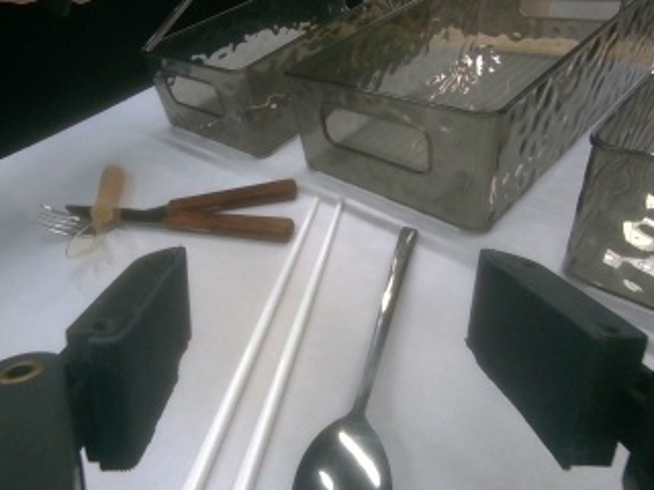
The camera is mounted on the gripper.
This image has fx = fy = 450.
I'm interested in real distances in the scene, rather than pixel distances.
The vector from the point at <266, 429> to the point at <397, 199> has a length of 16.4 cm.
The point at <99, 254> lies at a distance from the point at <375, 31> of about 26.8 cm.
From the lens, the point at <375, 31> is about 34.9 cm away.
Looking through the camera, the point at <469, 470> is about 17.1 cm away.
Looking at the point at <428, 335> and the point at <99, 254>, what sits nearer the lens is the point at <428, 335>.
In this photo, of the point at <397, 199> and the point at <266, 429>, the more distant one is the point at <397, 199>.
